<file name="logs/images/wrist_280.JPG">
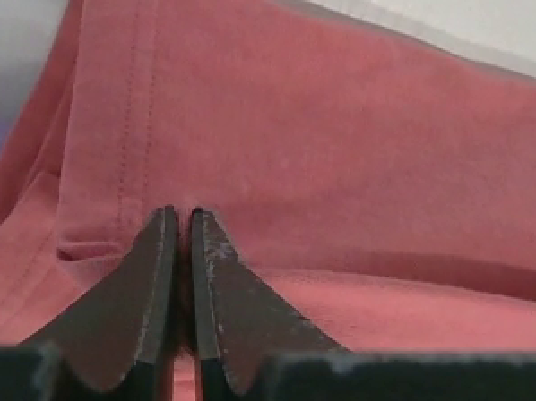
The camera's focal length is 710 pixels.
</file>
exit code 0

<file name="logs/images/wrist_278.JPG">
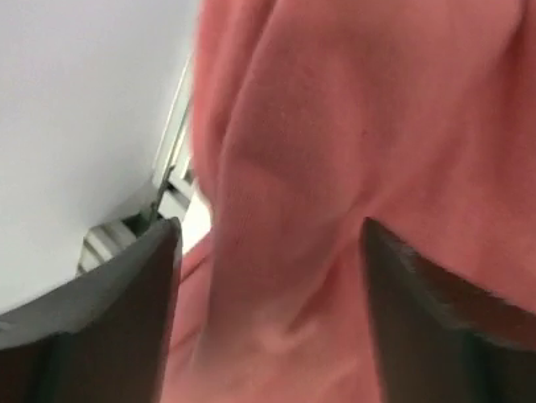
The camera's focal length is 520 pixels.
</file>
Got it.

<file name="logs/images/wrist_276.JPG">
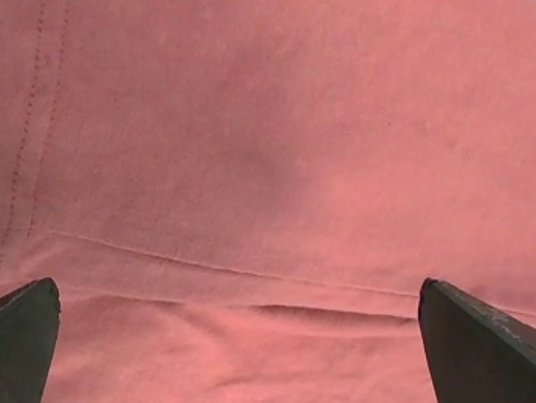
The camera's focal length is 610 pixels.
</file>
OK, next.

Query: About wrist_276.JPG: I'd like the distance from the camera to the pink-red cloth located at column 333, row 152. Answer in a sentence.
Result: The distance between the lens and the pink-red cloth located at column 333, row 152 is 8.5 inches.
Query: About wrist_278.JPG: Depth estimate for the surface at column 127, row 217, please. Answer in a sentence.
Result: The depth at the surface at column 127, row 217 is 17.2 inches.
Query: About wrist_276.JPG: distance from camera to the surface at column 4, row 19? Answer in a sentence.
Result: Measured from the camera, the surface at column 4, row 19 is 6.3 inches away.
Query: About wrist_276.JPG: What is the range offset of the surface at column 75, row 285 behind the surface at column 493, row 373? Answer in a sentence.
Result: The depth of the surface at column 75, row 285 exceeds that of the surface at column 493, row 373 by 3.0 inches.
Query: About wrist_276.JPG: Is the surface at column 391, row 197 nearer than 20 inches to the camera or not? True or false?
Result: true
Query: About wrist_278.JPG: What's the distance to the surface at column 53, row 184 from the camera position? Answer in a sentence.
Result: The surface at column 53, row 184 lies at roughly 15.0 inches from the camera.
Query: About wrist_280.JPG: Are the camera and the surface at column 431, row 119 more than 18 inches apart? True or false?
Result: false
